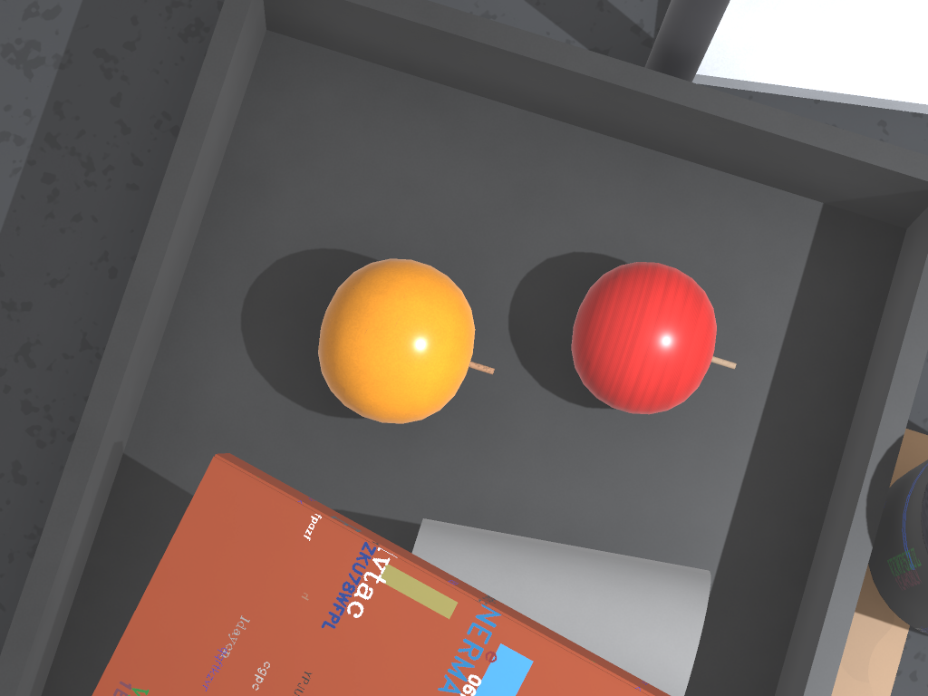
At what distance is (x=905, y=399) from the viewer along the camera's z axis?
981 mm

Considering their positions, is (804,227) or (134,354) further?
(804,227)

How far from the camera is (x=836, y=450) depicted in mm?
1050

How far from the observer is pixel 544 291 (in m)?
1.056

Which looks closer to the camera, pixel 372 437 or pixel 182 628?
pixel 182 628

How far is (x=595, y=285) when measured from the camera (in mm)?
1017

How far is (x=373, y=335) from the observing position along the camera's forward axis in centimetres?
98.5

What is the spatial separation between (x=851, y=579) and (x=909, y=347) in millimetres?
93

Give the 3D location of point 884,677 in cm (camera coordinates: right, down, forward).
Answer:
(17.0, 13.3, 103.7)

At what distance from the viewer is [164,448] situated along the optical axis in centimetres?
103.8

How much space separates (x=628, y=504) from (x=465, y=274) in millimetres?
116

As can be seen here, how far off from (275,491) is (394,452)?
0.350ft

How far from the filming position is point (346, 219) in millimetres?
1058

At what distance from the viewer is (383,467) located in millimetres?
1040

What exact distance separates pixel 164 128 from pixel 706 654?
0.311 m

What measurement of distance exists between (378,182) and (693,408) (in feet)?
0.525

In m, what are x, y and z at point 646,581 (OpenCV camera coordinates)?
(0.069, 0.088, 0.961)

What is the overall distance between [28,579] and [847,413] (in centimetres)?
34.0

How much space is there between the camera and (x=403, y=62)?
41.63 inches

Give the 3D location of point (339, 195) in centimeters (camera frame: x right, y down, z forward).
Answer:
(-5.2, -6.3, 106.0)
